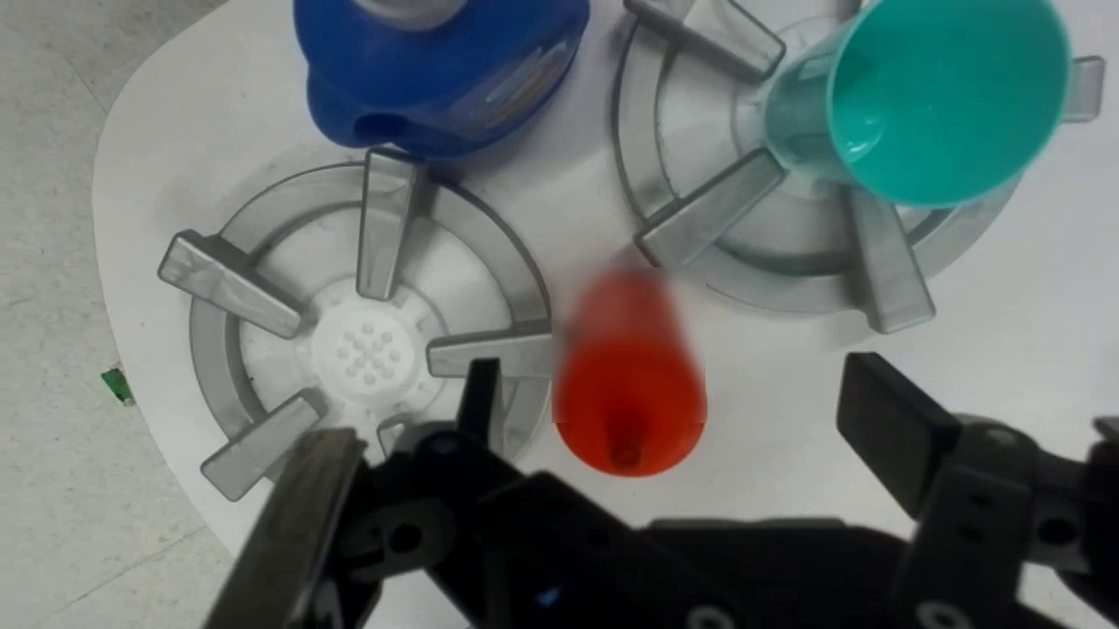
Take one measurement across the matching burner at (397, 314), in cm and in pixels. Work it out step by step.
Actual size ≈ 13.1 cm
Endpoints: (193, 359), (543, 282)
Size in pixels = sqrt((543 - 193)^2 + (359 - 282)^2) = 358 px
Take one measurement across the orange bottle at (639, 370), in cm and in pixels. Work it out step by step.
Actual size ≈ 3.2 cm
Endpoints: (554, 405), (689, 350)
Size in pixels = sqrt((689 - 554)^2 + (405 - 350)^2) = 146 px
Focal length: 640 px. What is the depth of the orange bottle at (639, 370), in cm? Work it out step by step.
Distance from the camera = focal length * actual size / size in pixels = 640 * 3.2 / 146 = 14.0 cm
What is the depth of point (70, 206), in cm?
70.4
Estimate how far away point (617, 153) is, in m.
0.211
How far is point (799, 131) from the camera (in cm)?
16.0
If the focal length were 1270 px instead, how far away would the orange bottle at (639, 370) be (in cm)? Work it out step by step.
Distance from the camera = focal length * actual size / size in pixels = 1270 * 3.2 / 146 = 27.8 cm
